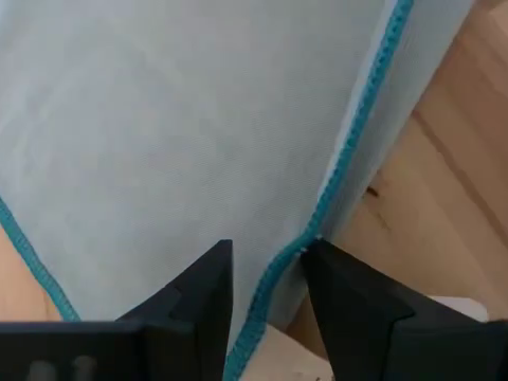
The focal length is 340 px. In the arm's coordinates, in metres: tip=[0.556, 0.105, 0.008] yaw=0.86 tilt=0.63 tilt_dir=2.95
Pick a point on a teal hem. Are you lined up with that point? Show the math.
Teal hem: pixel (318, 212)
Going straight down, the gripper lands at: (270, 254)
Error right in the picture ≈ 0.016 m
Error up in the picture ≈ 0.012 m
Picture right, in the arm's axes = (cos(yaw), sin(yaw)) = (cos(0.86), sin(0.86)) = (0.652, 0.758)
Picture up, in the arm's axes = (-sin(yaw), cos(yaw)) = (-0.758, 0.652)
Move = error right · picture right + error up · picture up = 0.016 · (0.652, 0.758) + 0.012 · (-0.758, 0.652) = (0.001, 0.020) m
Target = tip + move = (0.556, 0.105) + (0.001, 0.020) = (0.557, 0.125) m
Length of the move = √(0.001² + 0.020²) = 0.02002 m
Lined up (within 0.02 m)? 0.02002 ≥ 0.02, so no
